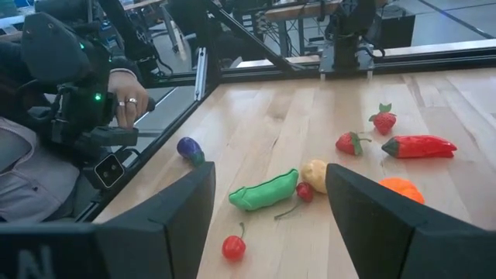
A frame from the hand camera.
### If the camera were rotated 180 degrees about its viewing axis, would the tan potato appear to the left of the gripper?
Yes.

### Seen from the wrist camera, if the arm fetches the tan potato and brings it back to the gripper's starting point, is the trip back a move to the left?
Yes.

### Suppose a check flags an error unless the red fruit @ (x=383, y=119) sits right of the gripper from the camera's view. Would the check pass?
Yes.

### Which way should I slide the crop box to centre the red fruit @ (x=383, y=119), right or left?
Right.

